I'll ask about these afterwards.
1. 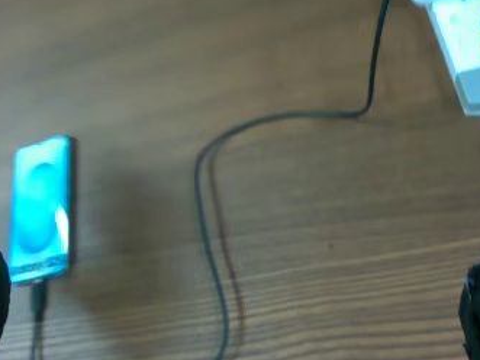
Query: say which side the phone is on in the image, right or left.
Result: left
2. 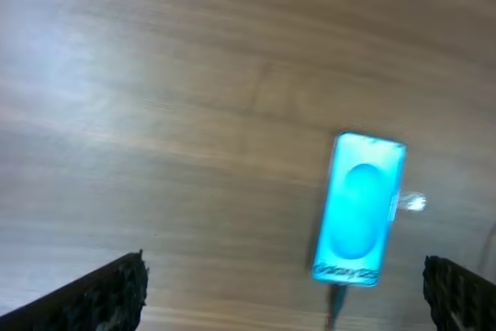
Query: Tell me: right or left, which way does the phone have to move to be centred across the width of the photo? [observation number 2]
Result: left
